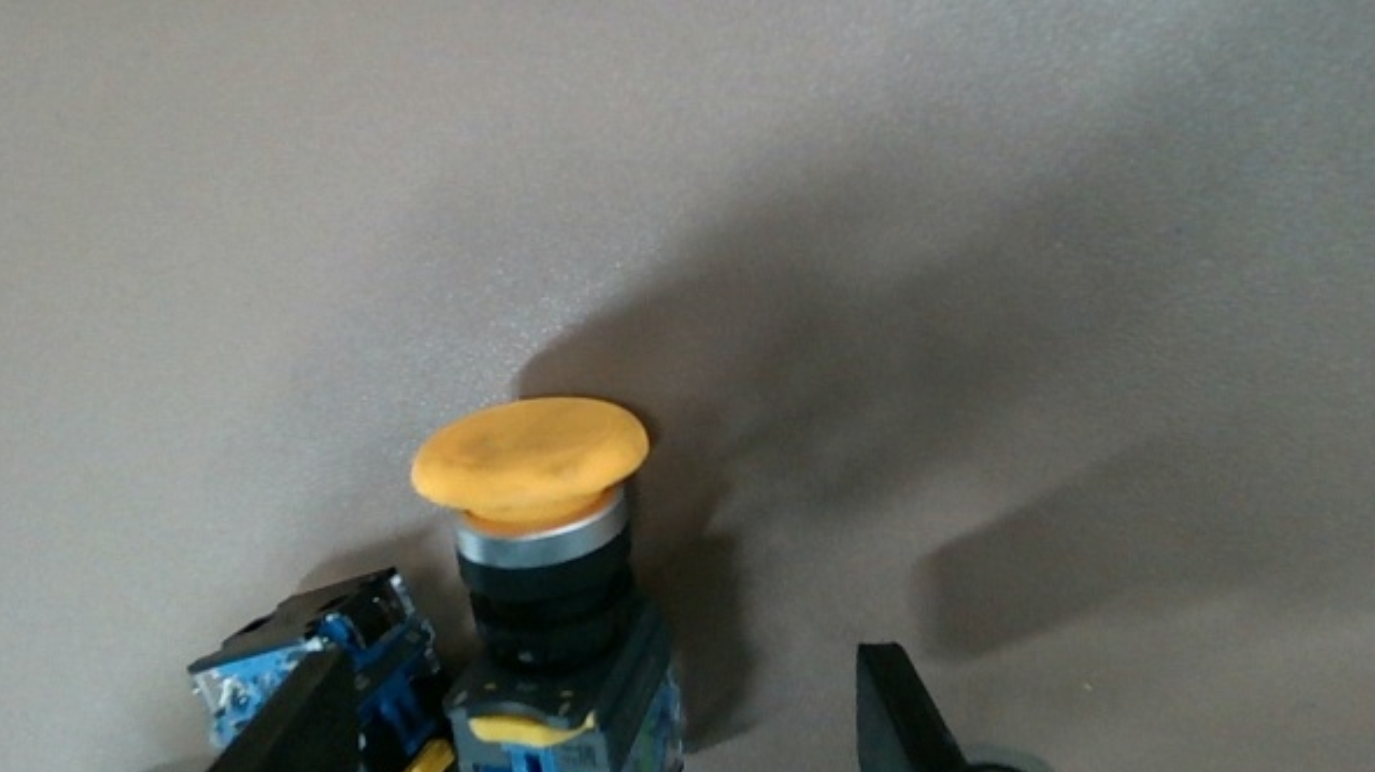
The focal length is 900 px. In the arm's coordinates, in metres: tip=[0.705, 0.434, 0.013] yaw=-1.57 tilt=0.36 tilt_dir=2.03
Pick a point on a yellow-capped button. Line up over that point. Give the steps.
Yellow-capped button: at (533, 463)
Spot straight below the gripper: (606, 666)
Offset right in the image ≈ -0.005 m
Offset up in the image ≈ 0.046 m
Image right, in the arm's axes = (cos(yaw), sin(yaw)) = (cos(-1.57), sin(-1.57)) = (0.001, -1.000)
Image up, in the arm's axes = (-sin(yaw), cos(yaw)) = (1.000, 0.001)
Move = offset right · image right + offset up · image up = -0.005 · (0.001, -1.000) + 0.046 · (1.000, 0.001) = (0.046, 0.005) m
Target = tip + move = (0.705, 0.434) + (0.046, 0.005) = (0.751, 0.439) m
Length of the move = √(0.046² + 0.005²) = 0.046 m
Lined up before the move (within 0.02 m)? 0.046 ≥ 0.02, so no
